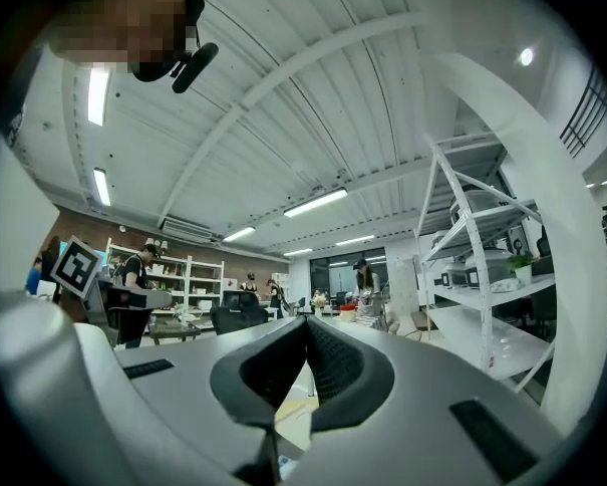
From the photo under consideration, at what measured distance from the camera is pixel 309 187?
258.0 cm

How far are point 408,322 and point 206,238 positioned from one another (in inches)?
228.77

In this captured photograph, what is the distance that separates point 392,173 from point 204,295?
16.098 feet

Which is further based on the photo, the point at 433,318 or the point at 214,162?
the point at 214,162

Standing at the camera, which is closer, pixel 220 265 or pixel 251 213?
pixel 251 213

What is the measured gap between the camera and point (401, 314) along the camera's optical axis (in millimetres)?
3844

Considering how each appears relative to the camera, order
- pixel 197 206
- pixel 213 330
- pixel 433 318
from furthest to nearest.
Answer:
1. pixel 213 330
2. pixel 197 206
3. pixel 433 318

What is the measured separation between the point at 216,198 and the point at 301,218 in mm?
1965

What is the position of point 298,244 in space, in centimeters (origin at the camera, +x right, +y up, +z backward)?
(-17.2, -5.0, -511.2)

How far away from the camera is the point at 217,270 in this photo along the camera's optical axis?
13.749 feet

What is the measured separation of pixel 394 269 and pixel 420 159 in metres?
3.515

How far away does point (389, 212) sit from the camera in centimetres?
345.5

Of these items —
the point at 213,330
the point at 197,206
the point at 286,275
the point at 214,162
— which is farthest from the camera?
the point at 286,275

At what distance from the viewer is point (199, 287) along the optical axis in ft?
12.130

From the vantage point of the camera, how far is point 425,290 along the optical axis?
179.1 centimetres

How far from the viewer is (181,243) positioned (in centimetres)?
370.9

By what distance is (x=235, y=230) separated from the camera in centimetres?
410.2

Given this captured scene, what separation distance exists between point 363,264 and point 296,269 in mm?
3556

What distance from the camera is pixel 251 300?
47.89 inches

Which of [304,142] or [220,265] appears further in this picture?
[220,265]

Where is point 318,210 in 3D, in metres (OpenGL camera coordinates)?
(0.337, 0.738, -3.350)

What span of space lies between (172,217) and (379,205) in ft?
16.396

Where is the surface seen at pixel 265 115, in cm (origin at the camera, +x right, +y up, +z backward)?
(-42.1, 136.3, -132.5)
